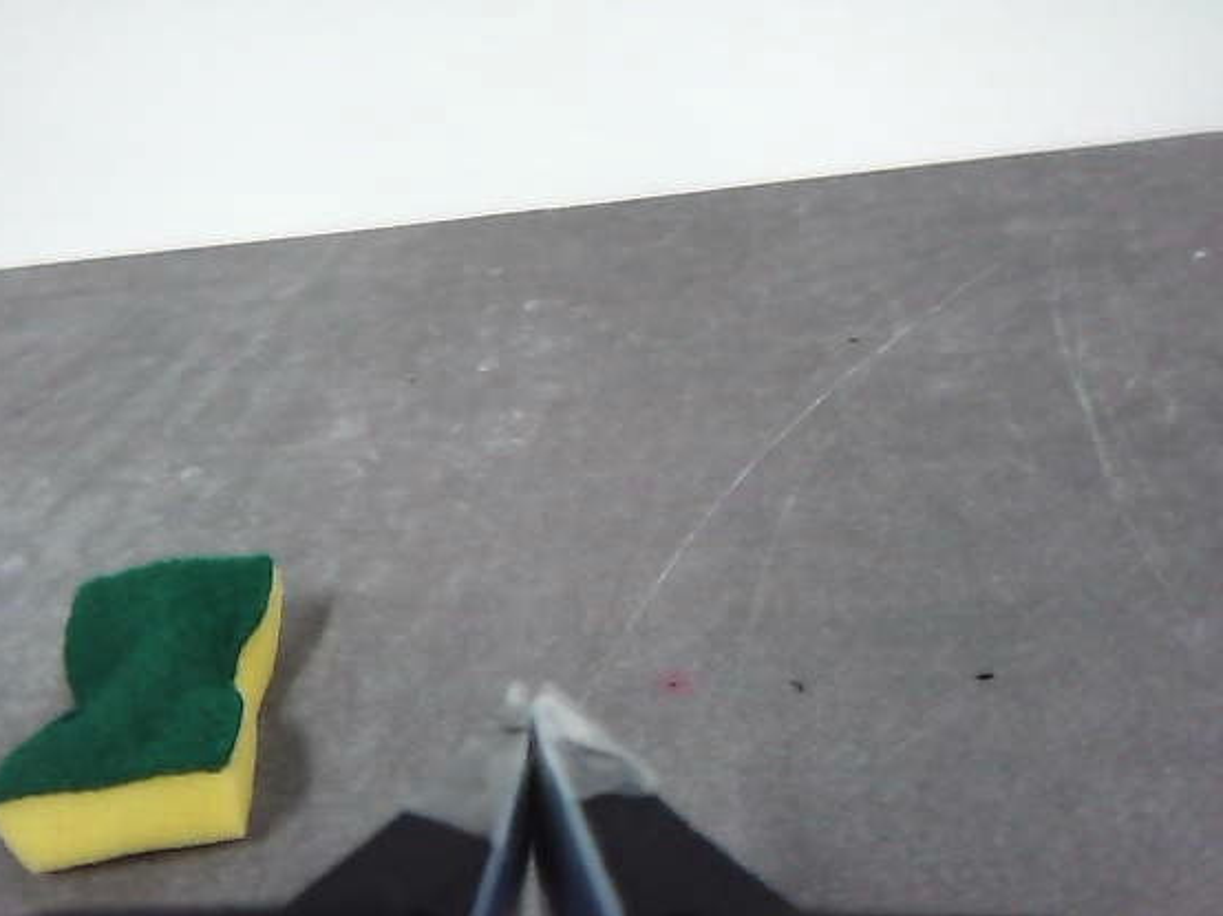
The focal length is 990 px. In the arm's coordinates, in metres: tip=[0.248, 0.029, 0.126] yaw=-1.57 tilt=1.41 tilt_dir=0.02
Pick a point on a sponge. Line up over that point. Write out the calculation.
Sponge: pixel (146, 709)
Going straight down, the gripper lands: below the picture
Offset right in the picture ≈ -0.117 m
Offset up in the picture ≈ 0.113 m
Picture right, in the arm's axes = (cos(yaw), sin(yaw)) = (cos(-1.57), sin(-1.57)) = (0.001, -1.000)
Picture up, in the arm's axes = (-sin(yaw), cos(yaw)) = (1.000, 0.001)
Move = offset right · picture right + offset up · picture up = -0.117 · (0.001, -1.000) + 0.113 · (1.000, 0.001) = (0.113, 0.117) m
Target = tip + move = (0.248, 0.029) + (0.113, 0.117) = (0.361, 0.146) m
Distance to move = √(0.113² + 0.117²) = 0.163 m
Lined up before the move (within 0.02 m)? 0.163 ≥ 0.02, so no
